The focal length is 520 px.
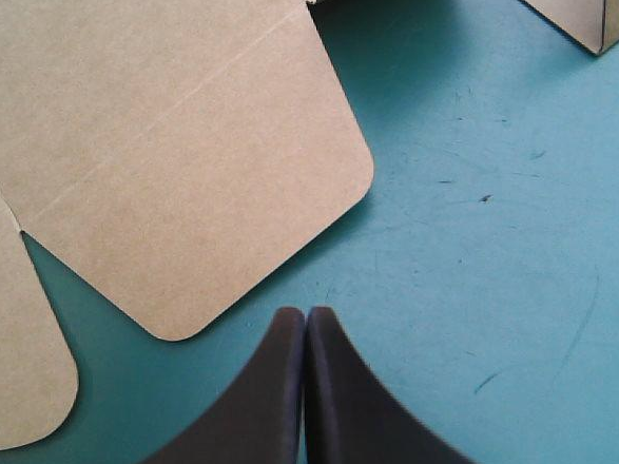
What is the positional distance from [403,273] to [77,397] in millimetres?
147

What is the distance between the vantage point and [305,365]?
0.333 ft

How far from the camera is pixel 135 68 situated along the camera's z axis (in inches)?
10.56

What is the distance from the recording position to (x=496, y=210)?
233 mm

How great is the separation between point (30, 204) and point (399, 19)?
20.9 centimetres

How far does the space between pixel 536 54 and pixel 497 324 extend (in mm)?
136

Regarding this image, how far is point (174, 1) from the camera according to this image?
27.8cm

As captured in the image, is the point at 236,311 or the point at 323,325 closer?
the point at 323,325

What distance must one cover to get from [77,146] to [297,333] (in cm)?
20.2

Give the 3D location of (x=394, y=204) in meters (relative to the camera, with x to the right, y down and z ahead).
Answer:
(0.039, -0.013, 0.238)

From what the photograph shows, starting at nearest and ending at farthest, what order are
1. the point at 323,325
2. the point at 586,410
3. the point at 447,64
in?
the point at 323,325
the point at 586,410
the point at 447,64

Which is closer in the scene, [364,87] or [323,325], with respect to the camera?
[323,325]

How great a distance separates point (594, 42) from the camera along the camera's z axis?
256 mm

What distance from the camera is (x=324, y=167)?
0.24m

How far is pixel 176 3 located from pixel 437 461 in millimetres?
275

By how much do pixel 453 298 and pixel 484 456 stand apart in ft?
0.19

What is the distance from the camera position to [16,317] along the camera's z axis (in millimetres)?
235

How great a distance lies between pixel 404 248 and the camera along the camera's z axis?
0.757 feet

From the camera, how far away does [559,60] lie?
0.839 feet

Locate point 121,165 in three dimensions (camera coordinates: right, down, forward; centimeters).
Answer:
(-9.3, -3.3, 25.5)

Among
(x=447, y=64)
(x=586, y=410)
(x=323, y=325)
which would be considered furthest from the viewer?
(x=447, y=64)

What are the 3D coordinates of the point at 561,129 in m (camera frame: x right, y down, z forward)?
(0.116, -0.048, 0.243)
